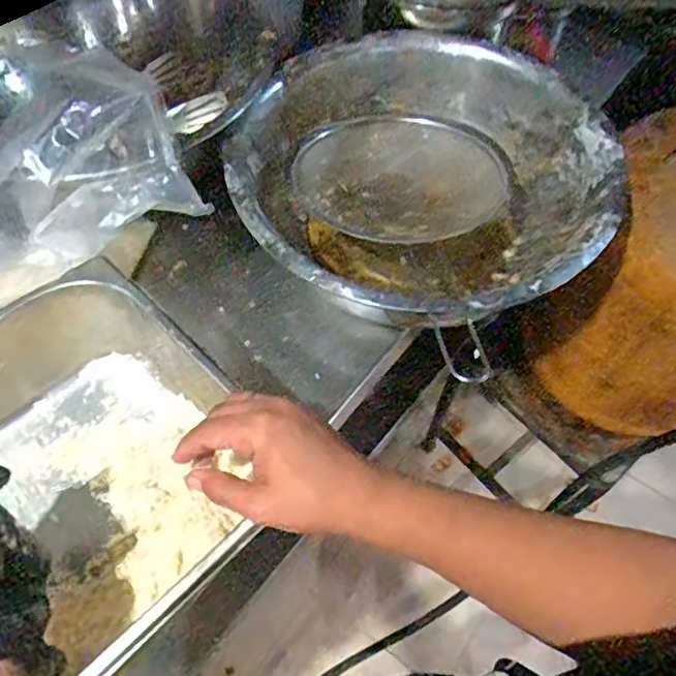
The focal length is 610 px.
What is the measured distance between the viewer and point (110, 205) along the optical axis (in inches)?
18.19

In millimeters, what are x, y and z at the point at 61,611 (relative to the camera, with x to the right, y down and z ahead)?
(-196, 193, 430)

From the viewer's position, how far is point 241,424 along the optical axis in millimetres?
366

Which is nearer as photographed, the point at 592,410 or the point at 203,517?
the point at 203,517

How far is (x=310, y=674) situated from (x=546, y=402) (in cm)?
66.5

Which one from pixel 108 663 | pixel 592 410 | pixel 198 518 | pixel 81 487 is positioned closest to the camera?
pixel 108 663

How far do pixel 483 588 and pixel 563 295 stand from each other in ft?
1.446

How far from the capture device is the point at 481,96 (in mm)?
644

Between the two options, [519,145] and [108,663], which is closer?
[108,663]

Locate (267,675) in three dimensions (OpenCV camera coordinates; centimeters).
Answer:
(-12.7, 60.7, 109.3)

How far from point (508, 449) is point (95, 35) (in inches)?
39.48

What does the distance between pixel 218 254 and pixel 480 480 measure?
849 millimetres

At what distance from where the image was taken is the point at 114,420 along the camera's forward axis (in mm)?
518

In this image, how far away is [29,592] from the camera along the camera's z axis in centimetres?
35.2

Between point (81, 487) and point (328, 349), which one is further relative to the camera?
point (328, 349)

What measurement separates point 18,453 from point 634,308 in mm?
605

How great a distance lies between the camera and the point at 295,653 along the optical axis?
1.106 meters

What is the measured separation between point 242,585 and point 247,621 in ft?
0.209

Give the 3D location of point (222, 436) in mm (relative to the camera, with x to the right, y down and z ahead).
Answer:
(-70, 60, 367)

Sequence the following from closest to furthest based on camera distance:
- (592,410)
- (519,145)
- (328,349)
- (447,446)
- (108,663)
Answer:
(108,663), (328,349), (519,145), (592,410), (447,446)

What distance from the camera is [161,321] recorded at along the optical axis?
461mm

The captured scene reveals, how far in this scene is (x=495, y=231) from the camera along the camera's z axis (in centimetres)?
60.5

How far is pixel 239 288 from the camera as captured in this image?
580 mm
